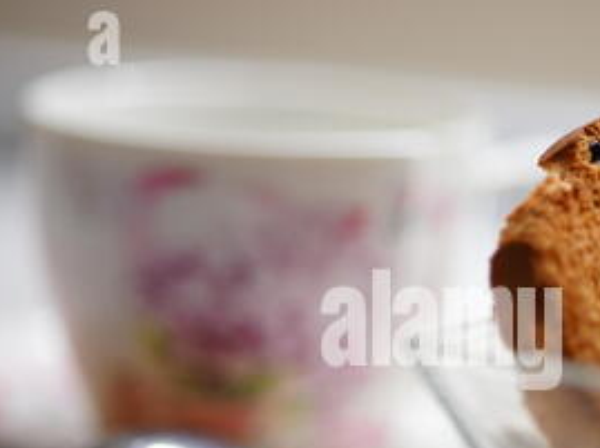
Q: Work out how far the white teacup is from the camera's viewpoint. I need it in centimeters. Leave out the unit.
A: 42.6
